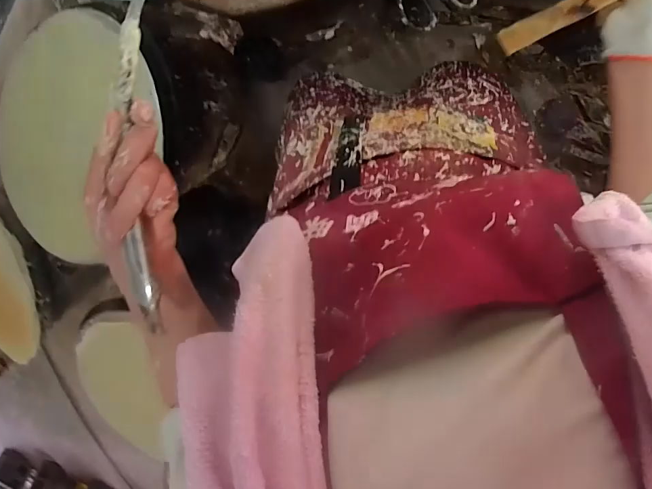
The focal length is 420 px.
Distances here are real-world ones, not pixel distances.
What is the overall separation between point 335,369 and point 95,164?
0.659ft

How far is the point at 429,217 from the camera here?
249 mm

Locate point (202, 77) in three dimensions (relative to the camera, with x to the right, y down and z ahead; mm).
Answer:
(-244, -292, 703)

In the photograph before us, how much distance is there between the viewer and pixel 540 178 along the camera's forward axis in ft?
0.857

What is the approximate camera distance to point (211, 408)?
0.724ft

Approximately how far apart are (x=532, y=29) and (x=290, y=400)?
415 millimetres

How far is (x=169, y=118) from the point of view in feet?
1.771

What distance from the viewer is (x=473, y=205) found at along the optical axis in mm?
247

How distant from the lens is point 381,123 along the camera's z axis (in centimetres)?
45.6

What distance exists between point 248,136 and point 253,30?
1.268 feet

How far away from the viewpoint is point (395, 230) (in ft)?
0.870

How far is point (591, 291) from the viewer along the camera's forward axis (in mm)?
213

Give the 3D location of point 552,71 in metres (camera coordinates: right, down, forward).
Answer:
(0.542, -0.432, 0.855)

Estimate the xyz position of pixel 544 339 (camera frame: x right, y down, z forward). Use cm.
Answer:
(11.6, 5.4, 20.0)

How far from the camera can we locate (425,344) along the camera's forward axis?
21.3 cm
